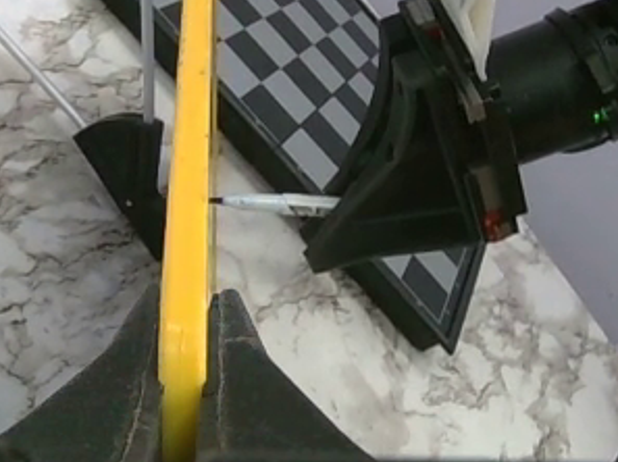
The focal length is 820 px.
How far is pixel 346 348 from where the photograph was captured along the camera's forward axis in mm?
449

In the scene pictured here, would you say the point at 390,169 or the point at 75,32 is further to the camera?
the point at 75,32

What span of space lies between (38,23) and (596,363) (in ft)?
1.700

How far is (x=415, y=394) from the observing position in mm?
474

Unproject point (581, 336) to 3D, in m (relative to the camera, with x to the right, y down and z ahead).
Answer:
(0.226, 0.087, 0.707)

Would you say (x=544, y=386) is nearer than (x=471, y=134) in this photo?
No

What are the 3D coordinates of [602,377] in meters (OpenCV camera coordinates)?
(0.237, 0.119, 0.689)

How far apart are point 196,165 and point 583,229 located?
73.0cm

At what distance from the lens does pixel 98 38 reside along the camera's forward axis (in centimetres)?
44.5

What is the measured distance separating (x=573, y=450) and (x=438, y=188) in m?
0.301

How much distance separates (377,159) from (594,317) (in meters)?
0.516

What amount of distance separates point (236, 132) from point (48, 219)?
157mm

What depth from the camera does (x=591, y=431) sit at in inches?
24.23

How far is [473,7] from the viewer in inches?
12.20

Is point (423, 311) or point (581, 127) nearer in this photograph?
point (581, 127)

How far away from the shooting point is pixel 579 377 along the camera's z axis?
65.5cm

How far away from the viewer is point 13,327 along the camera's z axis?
299 mm

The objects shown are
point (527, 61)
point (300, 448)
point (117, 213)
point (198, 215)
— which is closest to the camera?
point (300, 448)

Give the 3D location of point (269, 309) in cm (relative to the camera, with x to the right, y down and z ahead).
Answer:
(-2.1, 4.0, 42.1)

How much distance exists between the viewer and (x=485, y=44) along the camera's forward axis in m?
0.315

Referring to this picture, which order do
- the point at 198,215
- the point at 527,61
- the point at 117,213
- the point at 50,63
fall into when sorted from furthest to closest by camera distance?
1. the point at 50,63
2. the point at 117,213
3. the point at 527,61
4. the point at 198,215

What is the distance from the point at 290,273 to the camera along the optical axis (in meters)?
0.451

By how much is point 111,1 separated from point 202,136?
0.371m
